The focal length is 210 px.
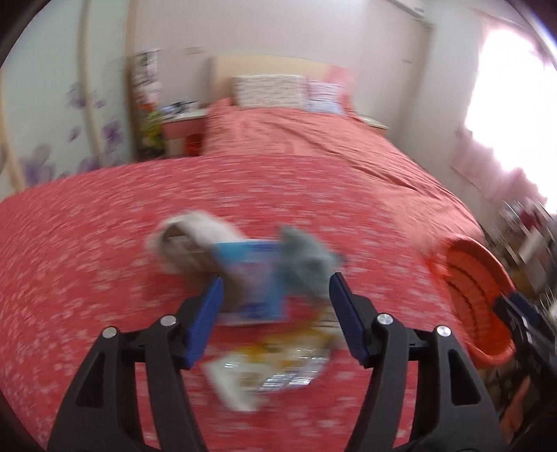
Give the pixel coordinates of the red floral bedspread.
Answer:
[87, 243]

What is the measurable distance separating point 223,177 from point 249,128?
111.9 cm

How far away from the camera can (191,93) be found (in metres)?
1.697

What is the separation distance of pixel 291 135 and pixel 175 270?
125.0 cm

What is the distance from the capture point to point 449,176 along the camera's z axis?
190.6cm

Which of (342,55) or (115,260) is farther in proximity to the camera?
(342,55)

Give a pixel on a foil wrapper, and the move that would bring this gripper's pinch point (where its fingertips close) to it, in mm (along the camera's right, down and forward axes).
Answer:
(272, 372), offset (-3, 79, 9)

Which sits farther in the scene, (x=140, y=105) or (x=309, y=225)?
(x=140, y=105)

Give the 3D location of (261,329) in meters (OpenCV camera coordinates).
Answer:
(-0.013, 0.090, 0.174)

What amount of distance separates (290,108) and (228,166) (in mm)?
1705

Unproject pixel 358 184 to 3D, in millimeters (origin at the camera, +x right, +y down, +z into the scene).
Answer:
(154, -82, 379)

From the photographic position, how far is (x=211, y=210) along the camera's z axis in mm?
282

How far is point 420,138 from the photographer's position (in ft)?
7.268

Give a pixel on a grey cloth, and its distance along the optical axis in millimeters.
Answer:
[306,254], 183 millimeters

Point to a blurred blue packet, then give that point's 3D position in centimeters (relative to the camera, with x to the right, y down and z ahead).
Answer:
(254,275), at (-1.8, 3.9, 17.2)

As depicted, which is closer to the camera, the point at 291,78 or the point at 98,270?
the point at 98,270

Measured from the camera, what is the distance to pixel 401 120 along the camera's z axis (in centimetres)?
240.4

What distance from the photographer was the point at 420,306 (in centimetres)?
19.7

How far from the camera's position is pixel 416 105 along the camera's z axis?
210.0 cm

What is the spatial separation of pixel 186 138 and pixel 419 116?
2.847 metres

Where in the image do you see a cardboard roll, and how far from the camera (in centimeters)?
(185, 247), 17.9 centimeters

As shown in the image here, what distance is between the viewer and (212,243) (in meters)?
0.181
